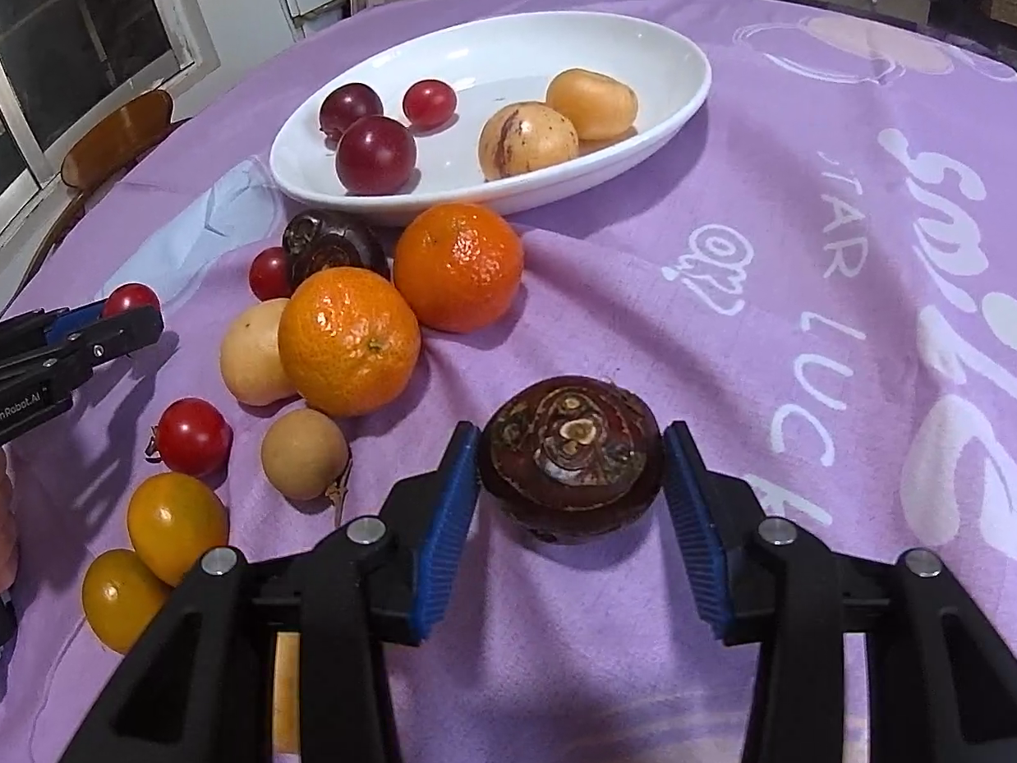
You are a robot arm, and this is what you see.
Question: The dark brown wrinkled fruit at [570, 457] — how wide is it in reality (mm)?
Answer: 40 mm

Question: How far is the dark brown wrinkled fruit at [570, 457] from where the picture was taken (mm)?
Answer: 104 mm

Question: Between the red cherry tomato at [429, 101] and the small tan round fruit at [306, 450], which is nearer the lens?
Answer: the small tan round fruit

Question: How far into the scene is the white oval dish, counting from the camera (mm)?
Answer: 342 mm

